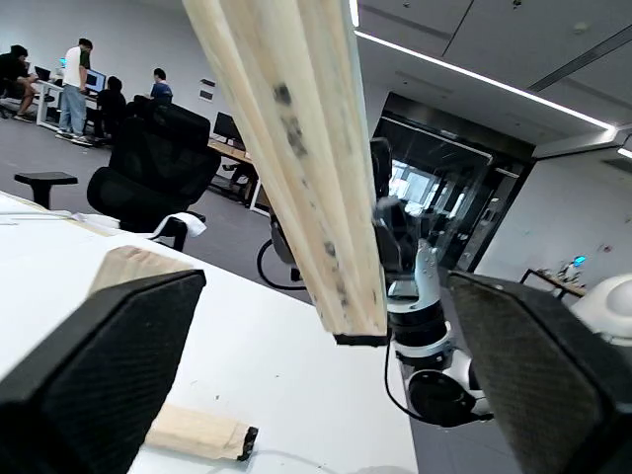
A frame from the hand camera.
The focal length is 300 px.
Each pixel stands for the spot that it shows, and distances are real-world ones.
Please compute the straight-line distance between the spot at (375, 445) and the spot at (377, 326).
29.7 centimeters.
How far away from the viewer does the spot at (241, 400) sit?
39.3 centimeters.
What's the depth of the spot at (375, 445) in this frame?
40.5 centimeters.
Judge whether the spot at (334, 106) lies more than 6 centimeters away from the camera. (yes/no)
Yes.
